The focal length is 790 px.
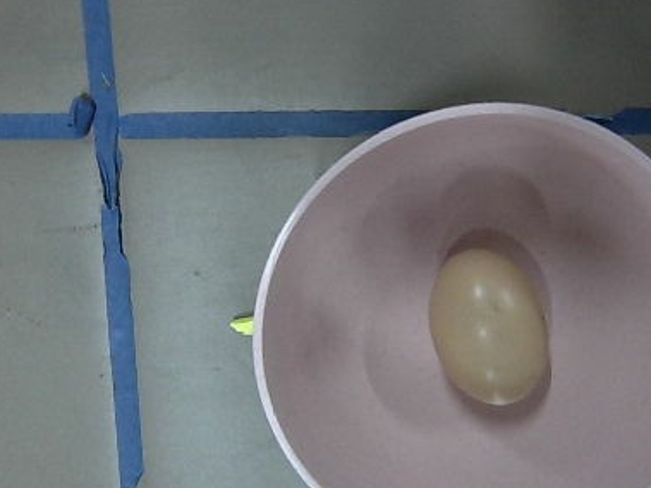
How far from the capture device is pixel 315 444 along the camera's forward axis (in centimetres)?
25.7

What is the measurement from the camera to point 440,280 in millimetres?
284

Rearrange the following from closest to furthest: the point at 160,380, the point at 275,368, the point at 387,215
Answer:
the point at 275,368 → the point at 387,215 → the point at 160,380

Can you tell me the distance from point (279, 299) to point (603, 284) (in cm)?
12.0

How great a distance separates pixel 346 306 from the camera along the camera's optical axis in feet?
0.926

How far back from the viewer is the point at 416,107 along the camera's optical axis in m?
0.285

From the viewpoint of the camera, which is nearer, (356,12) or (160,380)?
(356,12)

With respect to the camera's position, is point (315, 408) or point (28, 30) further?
point (28, 30)

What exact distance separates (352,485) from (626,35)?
183 mm

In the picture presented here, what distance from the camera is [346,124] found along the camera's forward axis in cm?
28.8

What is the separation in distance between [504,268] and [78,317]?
0.523ft

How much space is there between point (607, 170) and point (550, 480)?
0.115 meters

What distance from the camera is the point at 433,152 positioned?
249 mm

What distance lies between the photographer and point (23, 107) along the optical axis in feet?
0.973

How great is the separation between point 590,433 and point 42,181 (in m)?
0.219

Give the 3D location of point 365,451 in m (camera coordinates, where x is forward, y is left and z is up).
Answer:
(0.277, -0.014, -0.072)

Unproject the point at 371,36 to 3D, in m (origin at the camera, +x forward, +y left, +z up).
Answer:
(0.282, -0.016, 0.073)

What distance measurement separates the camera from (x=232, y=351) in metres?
0.307

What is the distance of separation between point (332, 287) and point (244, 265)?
43mm

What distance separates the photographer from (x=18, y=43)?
293 millimetres

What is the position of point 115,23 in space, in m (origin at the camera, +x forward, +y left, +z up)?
(0.289, 0.073, 0.077)

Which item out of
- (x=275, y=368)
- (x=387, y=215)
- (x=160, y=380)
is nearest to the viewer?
(x=275, y=368)
